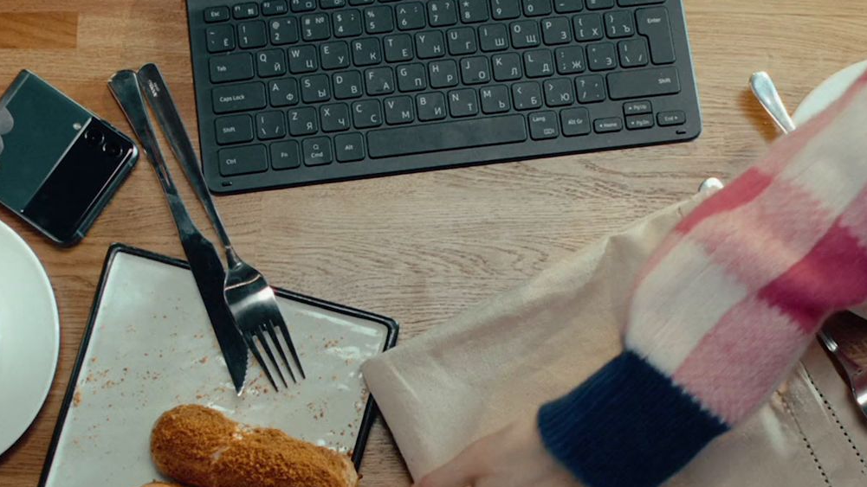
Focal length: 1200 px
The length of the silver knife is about 197 mm.
